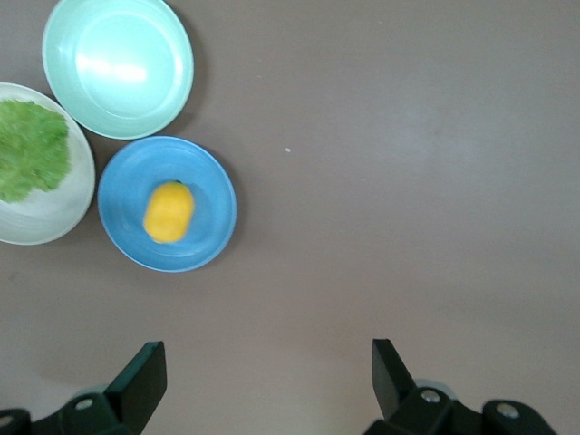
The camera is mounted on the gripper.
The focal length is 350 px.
1. Measuring sideways from the lemon, which edge of the frame, left or right, could a ruler reach in the shortest distance?
(A) left
(B) right
(A)
2. In the camera's view, would moving the gripper a little to the left bring it sideways nearer to the lemon?
(A) yes
(B) no
(A)
